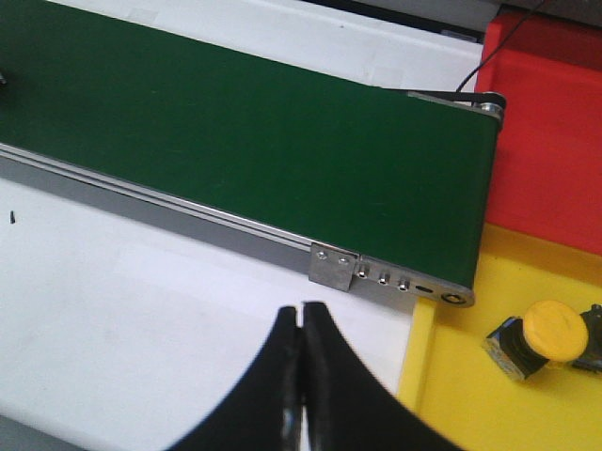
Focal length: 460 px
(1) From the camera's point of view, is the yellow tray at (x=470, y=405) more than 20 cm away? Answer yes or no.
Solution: Yes
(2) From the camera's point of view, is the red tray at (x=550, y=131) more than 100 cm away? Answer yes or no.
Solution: No
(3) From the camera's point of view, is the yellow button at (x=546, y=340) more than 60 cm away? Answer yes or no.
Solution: No
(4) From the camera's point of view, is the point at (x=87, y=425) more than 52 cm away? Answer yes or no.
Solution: No
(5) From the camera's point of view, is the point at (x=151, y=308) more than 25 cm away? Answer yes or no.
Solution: Yes
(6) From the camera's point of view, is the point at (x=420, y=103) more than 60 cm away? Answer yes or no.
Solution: No
